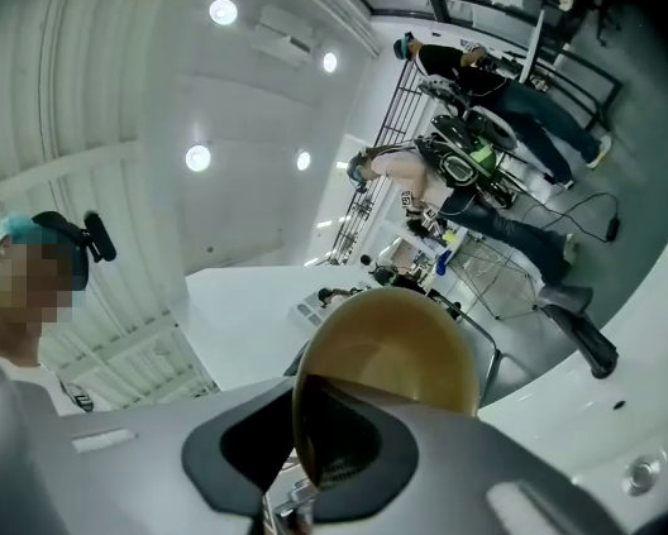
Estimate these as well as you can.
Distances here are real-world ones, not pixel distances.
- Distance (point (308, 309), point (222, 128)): 4.56 m.
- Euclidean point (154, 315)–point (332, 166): 6.91 m.
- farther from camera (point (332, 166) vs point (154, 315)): Point (332, 166).
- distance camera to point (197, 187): 3.86 m.
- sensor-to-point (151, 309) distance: 1.60 m.
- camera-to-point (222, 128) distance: 3.53 m.
